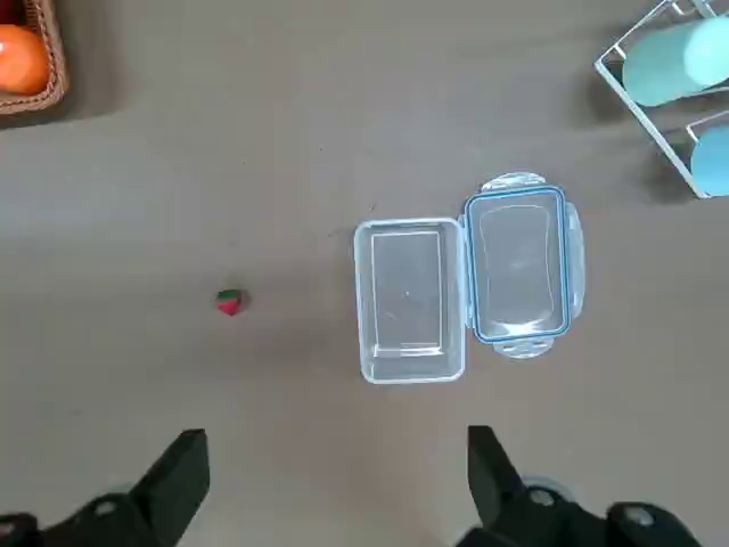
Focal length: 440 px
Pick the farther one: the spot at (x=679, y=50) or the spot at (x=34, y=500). The spot at (x=34, y=500).
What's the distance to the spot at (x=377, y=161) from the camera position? 57.0 cm.
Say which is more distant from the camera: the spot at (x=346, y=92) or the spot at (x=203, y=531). The spot at (x=203, y=531).
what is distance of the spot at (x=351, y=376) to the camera 61.8 cm.
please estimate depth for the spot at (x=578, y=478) 63.3 cm.
